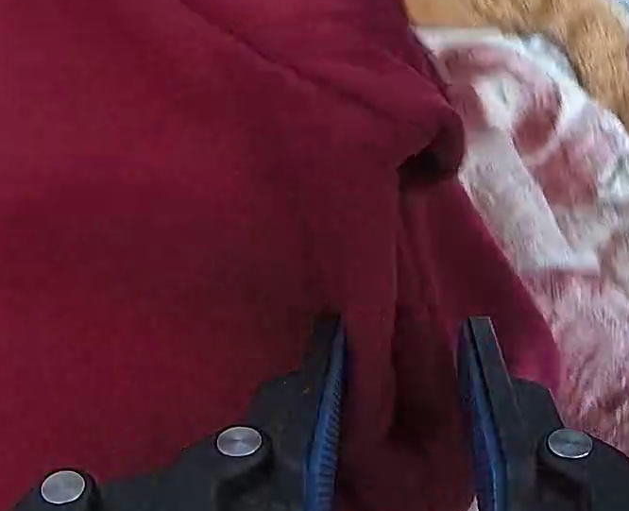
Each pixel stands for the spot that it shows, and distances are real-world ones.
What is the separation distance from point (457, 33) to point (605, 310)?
7.41 inches

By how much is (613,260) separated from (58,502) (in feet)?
0.828

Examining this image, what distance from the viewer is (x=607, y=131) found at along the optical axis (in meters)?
0.292

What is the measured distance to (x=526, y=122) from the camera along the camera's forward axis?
28.1cm

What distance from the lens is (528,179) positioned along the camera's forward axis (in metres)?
0.259

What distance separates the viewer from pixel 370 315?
11.3cm

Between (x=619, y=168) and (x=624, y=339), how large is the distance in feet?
0.363

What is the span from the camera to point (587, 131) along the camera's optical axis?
11.36 inches

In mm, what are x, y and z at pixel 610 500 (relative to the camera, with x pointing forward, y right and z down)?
(60, 35, 31)

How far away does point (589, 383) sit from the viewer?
0.202 m

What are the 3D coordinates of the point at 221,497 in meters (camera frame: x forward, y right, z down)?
(0.068, -0.012, 0.030)

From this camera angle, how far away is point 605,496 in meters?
0.061

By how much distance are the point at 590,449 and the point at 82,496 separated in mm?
68

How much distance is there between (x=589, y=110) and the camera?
0.298 metres

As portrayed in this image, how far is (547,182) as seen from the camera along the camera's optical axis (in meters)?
0.263

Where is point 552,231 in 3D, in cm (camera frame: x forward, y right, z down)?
(24.4, 10.5, -0.9)
